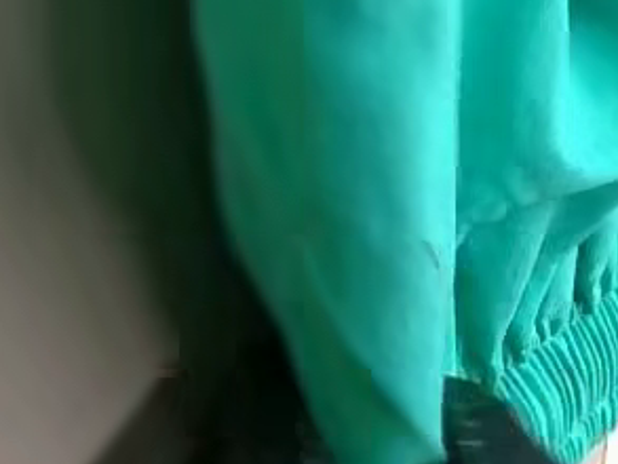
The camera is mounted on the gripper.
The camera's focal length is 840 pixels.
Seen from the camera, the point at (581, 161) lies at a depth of 98 mm.
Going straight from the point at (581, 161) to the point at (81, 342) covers 59 mm.
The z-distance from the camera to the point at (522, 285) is 105 mm.
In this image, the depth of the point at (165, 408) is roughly 84 mm.
